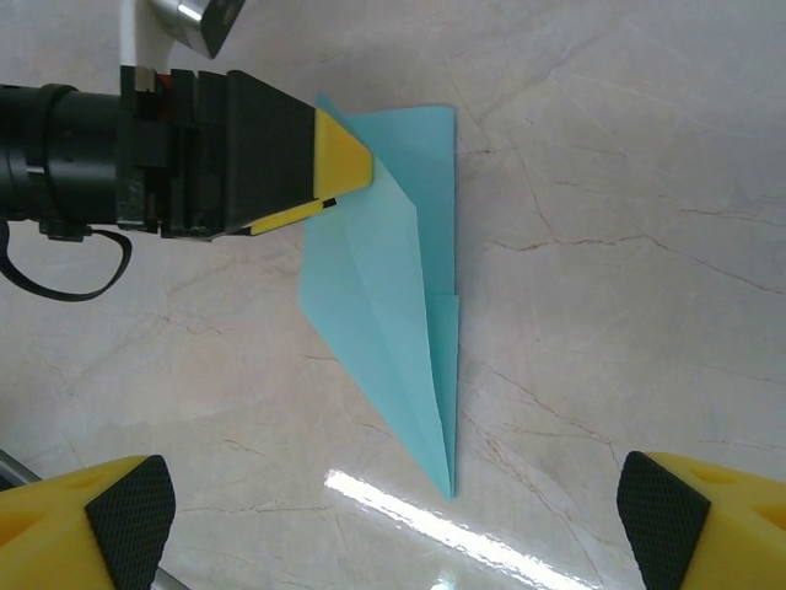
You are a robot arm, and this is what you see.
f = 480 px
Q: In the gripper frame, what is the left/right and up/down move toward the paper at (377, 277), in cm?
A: It's 0.7 cm left and 2.3 cm down in the gripper's frame.
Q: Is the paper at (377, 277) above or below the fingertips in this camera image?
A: In the camera image, the paper at (377, 277) is above the fingertips.
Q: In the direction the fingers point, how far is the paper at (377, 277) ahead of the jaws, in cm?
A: The paper at (377, 277): 14.8 cm.
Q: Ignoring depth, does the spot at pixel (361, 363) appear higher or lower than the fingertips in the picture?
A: In the picture, the spot at pixel (361, 363) appears higher than the fingertips.
